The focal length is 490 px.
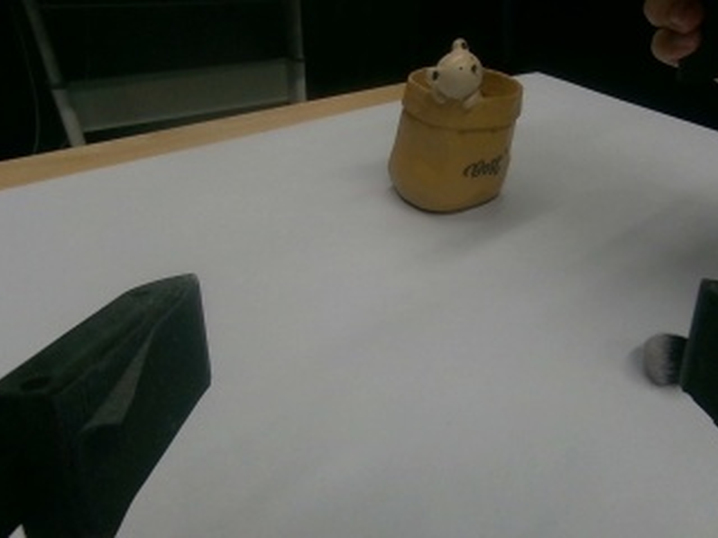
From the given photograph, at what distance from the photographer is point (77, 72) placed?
145.7 centimetres

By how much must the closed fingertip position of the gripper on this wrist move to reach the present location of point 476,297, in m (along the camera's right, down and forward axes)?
(0.046, 0.009, 0.149)

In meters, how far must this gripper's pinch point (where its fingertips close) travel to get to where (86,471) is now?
0.07

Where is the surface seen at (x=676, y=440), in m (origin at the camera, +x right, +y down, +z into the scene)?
(0.131, 0.071, 0.191)

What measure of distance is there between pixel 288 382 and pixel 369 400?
36mm

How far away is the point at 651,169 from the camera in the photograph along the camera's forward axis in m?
0.40

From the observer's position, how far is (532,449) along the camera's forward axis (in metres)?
0.19

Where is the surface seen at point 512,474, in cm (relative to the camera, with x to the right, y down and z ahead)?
(5.8, 7.8, 18.0)

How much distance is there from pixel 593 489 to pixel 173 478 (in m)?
0.15

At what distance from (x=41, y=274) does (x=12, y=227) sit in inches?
2.29

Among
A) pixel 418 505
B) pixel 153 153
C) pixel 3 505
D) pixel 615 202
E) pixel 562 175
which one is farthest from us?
pixel 153 153

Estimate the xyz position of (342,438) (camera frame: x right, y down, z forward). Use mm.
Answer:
(-6, 67, 191)

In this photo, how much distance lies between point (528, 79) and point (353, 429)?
53.5 centimetres

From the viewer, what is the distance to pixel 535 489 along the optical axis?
0.17 m

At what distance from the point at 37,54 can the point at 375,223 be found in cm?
149.9

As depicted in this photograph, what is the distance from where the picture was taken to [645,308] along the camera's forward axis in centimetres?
25.5

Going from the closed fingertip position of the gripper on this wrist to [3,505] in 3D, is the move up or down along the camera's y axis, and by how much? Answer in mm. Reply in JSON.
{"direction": "down", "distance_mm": 19}

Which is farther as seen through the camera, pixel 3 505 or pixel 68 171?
pixel 68 171

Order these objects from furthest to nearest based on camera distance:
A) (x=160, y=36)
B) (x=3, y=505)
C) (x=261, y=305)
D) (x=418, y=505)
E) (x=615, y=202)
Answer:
(x=160, y=36)
(x=615, y=202)
(x=261, y=305)
(x=418, y=505)
(x=3, y=505)

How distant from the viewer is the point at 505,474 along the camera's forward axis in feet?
0.59

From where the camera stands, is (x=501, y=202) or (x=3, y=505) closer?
(x=3, y=505)

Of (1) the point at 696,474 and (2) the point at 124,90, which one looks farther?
(2) the point at 124,90

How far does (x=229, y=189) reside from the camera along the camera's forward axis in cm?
34.8

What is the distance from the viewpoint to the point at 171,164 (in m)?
0.38

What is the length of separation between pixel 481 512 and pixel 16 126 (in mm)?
1757

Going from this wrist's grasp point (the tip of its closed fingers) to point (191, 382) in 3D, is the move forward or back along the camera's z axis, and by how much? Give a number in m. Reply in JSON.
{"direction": "back", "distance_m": 0.028}

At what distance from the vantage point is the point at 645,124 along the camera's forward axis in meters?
0.48
